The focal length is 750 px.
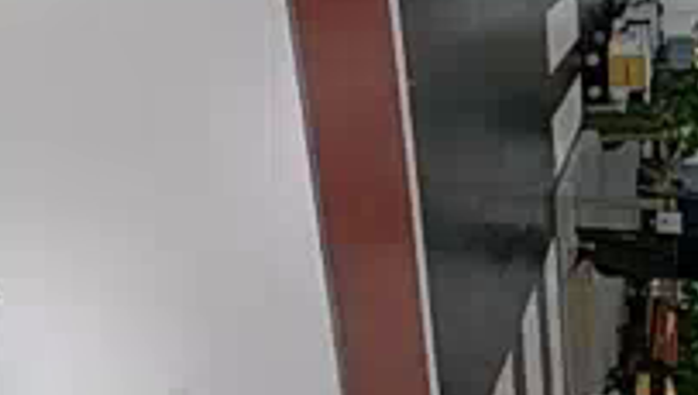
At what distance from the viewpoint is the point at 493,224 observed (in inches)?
180.14

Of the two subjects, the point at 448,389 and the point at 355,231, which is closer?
the point at 355,231

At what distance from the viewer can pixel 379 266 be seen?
2.96 meters

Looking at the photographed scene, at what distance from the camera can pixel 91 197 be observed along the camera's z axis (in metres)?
0.38

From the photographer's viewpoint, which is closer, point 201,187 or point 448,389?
point 201,187

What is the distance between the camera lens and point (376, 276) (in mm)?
2935

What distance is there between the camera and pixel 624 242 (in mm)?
6946

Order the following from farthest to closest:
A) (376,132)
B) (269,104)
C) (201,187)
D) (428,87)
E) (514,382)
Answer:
(514,382) → (428,87) → (376,132) → (269,104) → (201,187)

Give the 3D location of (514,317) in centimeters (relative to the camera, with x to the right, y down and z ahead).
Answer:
(105.5, 76.5, 507.8)

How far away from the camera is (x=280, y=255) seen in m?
0.56

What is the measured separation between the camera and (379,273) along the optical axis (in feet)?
9.71

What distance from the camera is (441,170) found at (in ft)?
12.06

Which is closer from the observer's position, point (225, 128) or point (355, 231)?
point (225, 128)

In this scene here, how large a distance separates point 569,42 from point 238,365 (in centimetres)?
736.9

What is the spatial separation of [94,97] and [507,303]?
4755 mm

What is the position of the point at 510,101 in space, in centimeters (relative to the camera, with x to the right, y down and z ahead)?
(106.4, -65.1, 503.8)

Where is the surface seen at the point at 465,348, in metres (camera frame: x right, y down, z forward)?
(0.594, 0.773, 4.061)

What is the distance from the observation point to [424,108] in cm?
342.1

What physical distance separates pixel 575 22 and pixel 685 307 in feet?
15.02

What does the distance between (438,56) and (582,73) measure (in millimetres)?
5220

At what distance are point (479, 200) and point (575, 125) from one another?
3.86 metres

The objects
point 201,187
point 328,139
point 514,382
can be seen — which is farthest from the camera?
point 514,382

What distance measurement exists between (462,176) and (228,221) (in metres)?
3.54
